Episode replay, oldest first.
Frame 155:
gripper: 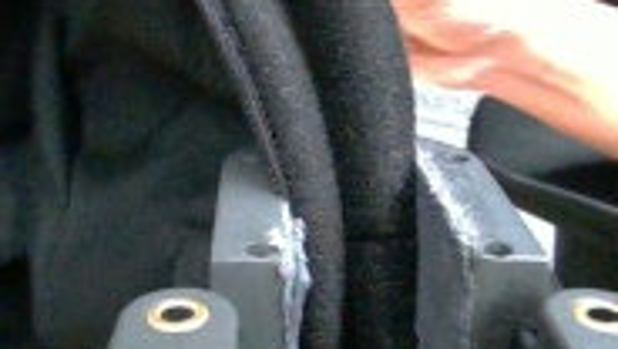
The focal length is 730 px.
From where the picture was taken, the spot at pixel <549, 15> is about 31.9 centimeters away.
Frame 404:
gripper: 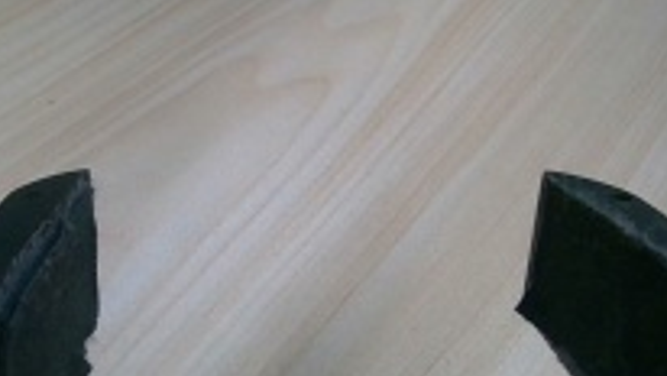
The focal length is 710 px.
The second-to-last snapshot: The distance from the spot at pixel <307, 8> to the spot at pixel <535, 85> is 26.3 centimeters.
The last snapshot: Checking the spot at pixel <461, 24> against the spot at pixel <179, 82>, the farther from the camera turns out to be the spot at pixel <461, 24>.
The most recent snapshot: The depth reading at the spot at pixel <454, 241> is 19.6 centimeters.
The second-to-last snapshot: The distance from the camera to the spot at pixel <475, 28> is 30.2 centimeters.
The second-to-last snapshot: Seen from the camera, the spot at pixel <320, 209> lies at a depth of 9.2 centimeters.
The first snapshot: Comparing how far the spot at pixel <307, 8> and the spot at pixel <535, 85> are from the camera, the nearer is the spot at pixel <307, 8>.
